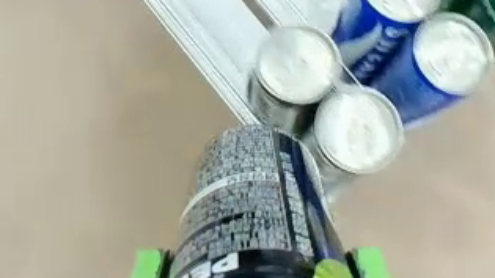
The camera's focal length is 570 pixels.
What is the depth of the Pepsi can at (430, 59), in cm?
35.1
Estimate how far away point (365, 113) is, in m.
0.333
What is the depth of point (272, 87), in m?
0.337
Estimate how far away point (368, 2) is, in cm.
33.9
